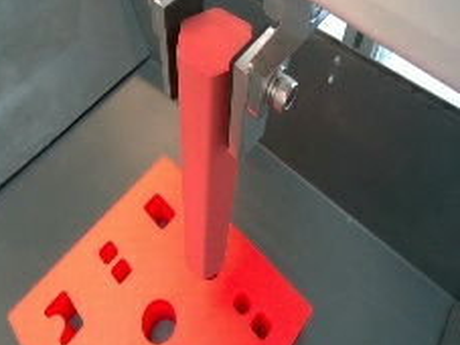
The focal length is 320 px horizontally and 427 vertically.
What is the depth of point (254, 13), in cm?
37.0
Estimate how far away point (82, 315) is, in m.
0.33
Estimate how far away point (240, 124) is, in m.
0.12
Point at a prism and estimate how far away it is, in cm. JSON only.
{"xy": [209, 141], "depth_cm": 13.8}
